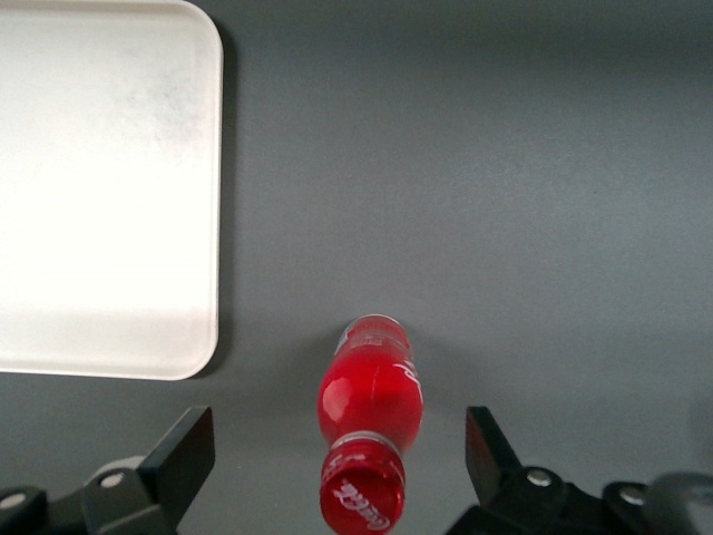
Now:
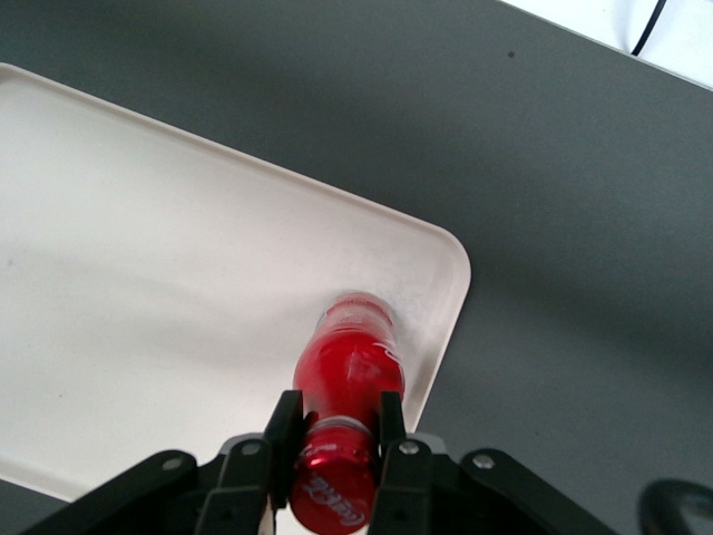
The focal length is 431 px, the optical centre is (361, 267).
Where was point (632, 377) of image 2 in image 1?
[426, 88]
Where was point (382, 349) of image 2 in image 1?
moved
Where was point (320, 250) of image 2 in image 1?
[78, 68]
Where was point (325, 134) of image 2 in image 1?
out of view
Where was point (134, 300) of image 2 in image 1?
out of view
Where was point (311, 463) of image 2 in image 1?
moved
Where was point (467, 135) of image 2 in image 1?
out of view
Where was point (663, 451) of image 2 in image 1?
[483, 154]
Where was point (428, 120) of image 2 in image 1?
out of view
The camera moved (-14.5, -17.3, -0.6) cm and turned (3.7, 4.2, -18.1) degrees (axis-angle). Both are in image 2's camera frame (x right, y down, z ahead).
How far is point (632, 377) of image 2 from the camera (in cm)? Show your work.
In image 1: (426, 88)
Lens distortion: small
Corrected for the turn = (426, 88) rotated by (-3.7, -4.2, 18.1) degrees = (440, 144)
Disparity in y = 144 − 377 = -233 px
Pixels from centre = 144 − 267 = -123 px
Depth = (focal length × move down − pixels from centre × move ahead) ÷ disparity = (431 × (-17.3) − (-123) × (-0.6)) ÷ (-233) = (-7456.3 − 73.8) ÷ (-233) = -7530.1 ÷ (-233) = 32.3 cm
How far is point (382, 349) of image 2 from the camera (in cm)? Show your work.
In image 1: it moved, so can't triangulate
Estimated depth ≈ 18.5 cm
